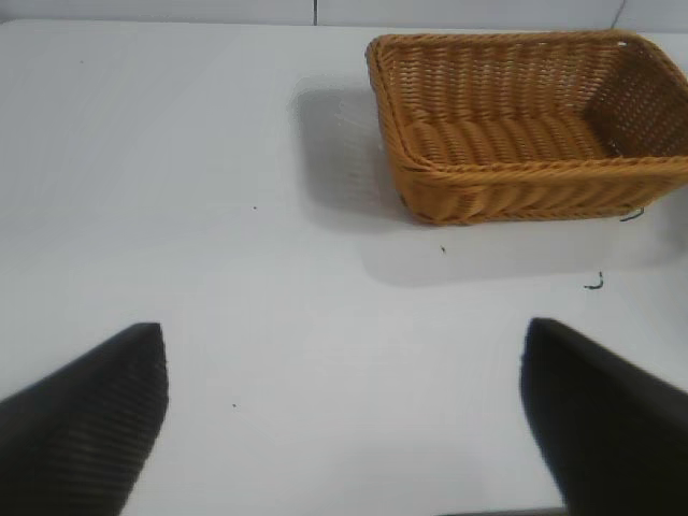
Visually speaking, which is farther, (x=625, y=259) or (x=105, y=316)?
(x=625, y=259)

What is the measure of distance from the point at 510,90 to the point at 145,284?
0.383 m

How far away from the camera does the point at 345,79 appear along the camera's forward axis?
23.95 inches

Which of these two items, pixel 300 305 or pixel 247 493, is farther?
pixel 300 305

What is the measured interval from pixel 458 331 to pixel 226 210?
218 millimetres

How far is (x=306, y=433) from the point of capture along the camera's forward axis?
36.1cm

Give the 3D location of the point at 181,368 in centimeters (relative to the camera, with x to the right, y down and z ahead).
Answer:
(-11.6, 8.5, 38.2)

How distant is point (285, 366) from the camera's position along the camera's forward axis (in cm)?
38.9

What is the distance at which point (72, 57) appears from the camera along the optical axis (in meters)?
0.599

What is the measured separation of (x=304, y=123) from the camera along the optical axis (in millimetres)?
558

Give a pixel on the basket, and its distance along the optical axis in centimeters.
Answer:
(425, 161), 40.0 centimeters

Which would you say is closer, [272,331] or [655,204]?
[272,331]

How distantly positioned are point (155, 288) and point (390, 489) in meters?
0.222

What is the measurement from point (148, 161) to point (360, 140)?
0.199 m

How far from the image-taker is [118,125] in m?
0.534

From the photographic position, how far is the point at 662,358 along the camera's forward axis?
0.414 m

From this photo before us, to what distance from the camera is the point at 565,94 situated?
56.1cm

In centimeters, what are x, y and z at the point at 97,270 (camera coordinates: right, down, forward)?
(-19.4, 2.0, 42.8)
